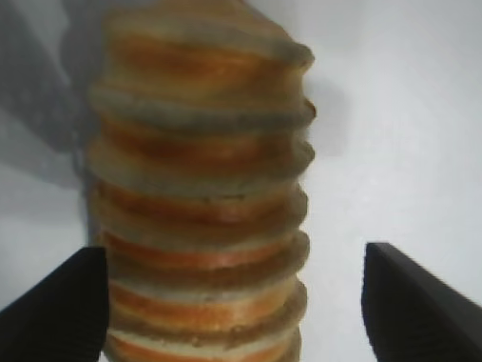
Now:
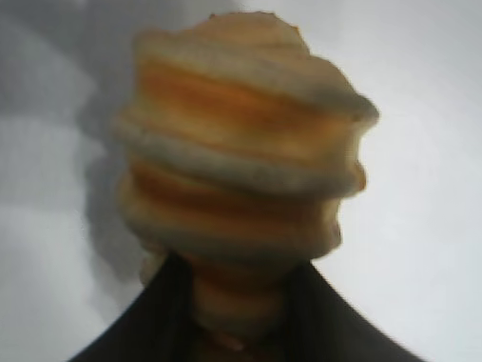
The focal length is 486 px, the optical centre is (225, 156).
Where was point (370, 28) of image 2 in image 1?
[440, 7]
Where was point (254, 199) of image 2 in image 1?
moved
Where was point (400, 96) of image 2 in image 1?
[473, 108]
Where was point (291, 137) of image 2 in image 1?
moved
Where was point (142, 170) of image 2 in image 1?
moved
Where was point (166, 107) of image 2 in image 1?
moved
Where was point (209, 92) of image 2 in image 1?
moved
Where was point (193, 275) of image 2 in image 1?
on the gripper
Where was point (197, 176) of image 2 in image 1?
moved
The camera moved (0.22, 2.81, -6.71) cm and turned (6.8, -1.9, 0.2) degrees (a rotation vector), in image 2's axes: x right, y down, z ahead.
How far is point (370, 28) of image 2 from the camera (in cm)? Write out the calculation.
In image 1: (440, 7)
Lens distortion: small
With the camera's turn undone = (440, 7) rotated by (-6.8, 1.9, -0.2) degrees = (453, 66)
Shift in x = 453 - 370 = 83 px
Pixels from centre = 453 - 225 = 228 px
Depth = (focal length * move right - pixels from centre * move ahead) / shift = (486 * 0.22 - 228 * (-6.71)) / 83 = (106.92 - (-1529.88)) / 83 = 1636.8 / 83 = 19.7 cm
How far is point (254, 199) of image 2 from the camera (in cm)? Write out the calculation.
In image 1: it moved, so can't triangulate
Depth by eye: about 8.9 cm
